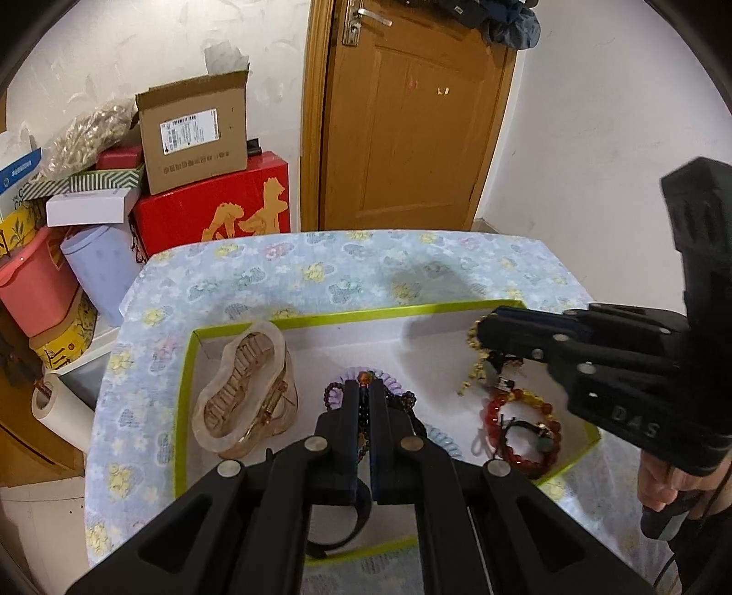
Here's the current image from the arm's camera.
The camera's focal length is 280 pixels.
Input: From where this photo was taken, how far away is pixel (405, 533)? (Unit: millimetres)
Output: Its depth is about 125 mm.
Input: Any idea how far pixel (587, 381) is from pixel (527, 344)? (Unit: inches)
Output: Roughly 1.7 in in a straight line.
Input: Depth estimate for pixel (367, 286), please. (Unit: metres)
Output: 0.271 m or so.
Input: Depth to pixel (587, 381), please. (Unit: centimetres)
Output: About 7.4 cm.
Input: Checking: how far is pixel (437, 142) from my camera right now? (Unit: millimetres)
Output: Around 907 mm.
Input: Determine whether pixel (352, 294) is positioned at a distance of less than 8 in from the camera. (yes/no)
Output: no
